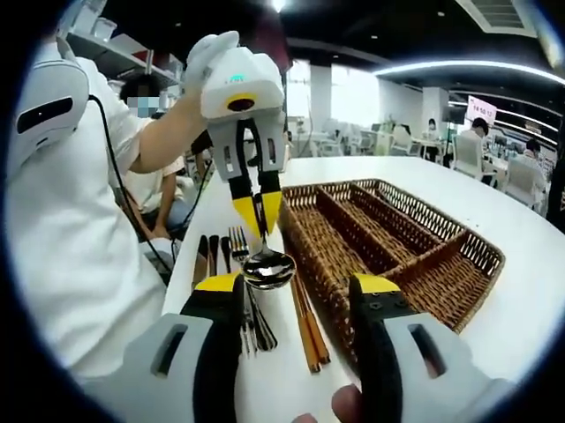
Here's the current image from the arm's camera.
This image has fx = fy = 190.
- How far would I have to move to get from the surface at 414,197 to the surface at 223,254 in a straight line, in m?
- 0.357 meters
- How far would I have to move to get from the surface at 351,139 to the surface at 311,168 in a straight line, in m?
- 3.508 meters
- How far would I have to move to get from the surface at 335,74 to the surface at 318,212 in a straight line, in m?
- 4.510 meters
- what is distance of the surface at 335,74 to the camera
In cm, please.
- 362.5 centimeters
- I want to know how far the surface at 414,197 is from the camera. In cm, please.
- 31.3 centimeters
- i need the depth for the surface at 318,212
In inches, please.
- 14.3 inches
